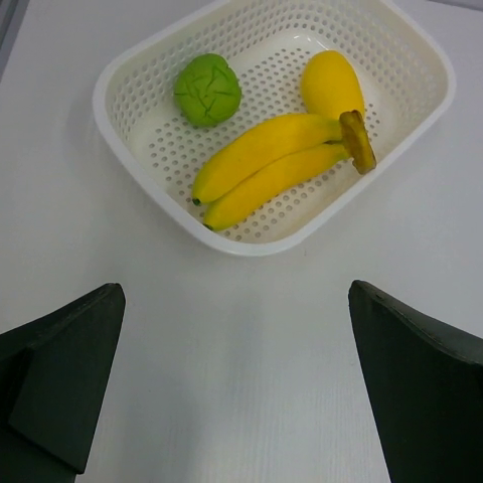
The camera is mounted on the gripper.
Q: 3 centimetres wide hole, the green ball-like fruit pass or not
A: No.
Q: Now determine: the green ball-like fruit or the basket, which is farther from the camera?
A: The basket.
